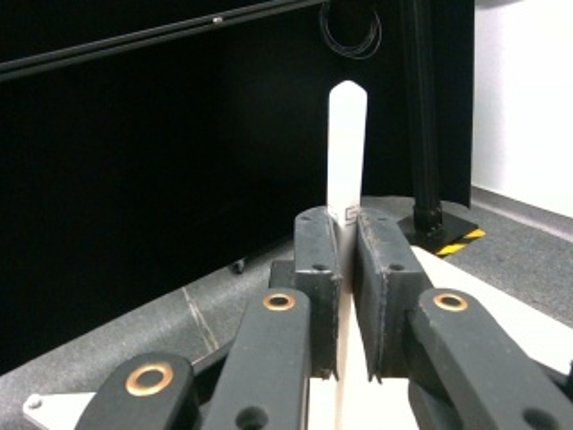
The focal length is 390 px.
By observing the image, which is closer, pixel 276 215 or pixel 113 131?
pixel 113 131

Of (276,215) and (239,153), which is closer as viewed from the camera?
(239,153)

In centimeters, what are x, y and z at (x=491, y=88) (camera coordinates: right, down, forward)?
(85.2, -52.5, 156.4)

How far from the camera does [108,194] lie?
4.179ft

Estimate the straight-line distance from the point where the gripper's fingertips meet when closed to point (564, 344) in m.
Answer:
0.478

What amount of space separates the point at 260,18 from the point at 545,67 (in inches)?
39.92

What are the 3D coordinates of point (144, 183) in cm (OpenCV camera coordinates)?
(-46.9, -10.4, 131.4)

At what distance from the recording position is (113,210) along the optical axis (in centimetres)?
130.5

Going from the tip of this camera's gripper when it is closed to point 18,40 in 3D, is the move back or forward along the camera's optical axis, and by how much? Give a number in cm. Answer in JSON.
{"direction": "forward", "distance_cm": 86.6}

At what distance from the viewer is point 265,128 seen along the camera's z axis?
1.428m

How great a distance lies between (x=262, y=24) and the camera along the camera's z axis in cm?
126.4

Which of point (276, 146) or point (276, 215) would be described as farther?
point (276, 215)

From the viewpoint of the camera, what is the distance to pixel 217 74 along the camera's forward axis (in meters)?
1.267

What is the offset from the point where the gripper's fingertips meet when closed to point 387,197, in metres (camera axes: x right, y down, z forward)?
(0.479, -0.089, 1.757)

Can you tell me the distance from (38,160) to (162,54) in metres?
0.465

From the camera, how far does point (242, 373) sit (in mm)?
55

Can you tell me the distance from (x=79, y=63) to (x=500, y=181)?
5.459ft

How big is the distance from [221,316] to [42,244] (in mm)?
643

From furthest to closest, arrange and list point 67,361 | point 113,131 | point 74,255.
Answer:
point 67,361 → point 74,255 → point 113,131

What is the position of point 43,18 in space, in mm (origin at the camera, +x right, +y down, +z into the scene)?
(-596, -483, 983)

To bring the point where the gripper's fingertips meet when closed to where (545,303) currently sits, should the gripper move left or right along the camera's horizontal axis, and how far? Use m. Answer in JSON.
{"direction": "right", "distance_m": 0.815}

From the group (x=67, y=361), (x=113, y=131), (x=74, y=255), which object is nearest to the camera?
(x=113, y=131)

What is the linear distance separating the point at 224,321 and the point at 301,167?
0.668 metres

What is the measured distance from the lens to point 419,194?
1628 mm

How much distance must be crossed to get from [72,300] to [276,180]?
837 millimetres

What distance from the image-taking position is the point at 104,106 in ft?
3.800

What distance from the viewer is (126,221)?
1340mm
